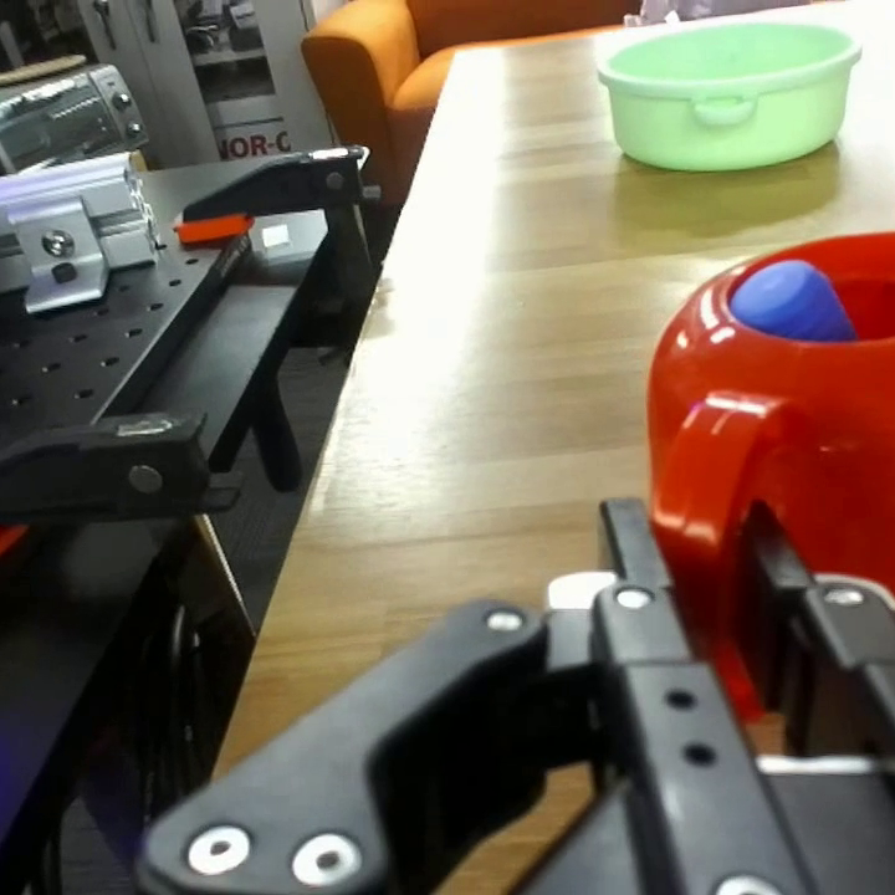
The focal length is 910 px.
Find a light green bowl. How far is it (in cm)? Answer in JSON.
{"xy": [729, 91], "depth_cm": 48.9}
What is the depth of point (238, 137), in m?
2.464
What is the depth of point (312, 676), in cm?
24.2
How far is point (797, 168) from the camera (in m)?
0.522
